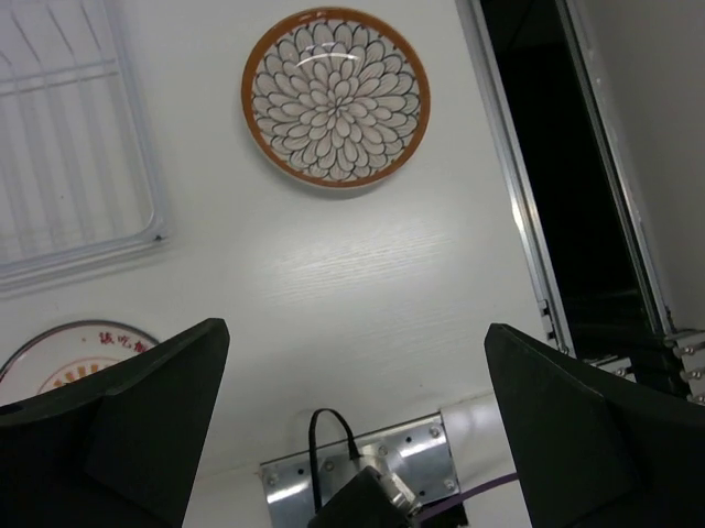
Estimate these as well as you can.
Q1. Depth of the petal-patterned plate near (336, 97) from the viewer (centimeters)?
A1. 49.5 centimetres

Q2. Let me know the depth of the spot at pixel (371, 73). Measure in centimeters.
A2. 50.2 centimetres

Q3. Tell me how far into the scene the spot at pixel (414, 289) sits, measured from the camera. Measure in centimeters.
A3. 48.8 centimetres

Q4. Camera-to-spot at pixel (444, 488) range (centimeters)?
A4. 45.0 centimetres

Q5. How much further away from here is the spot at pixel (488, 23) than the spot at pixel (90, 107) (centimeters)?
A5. 10.8 centimetres

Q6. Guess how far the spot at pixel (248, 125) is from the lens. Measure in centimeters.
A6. 45.3 centimetres

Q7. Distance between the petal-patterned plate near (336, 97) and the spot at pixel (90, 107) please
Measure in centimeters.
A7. 26.5 centimetres

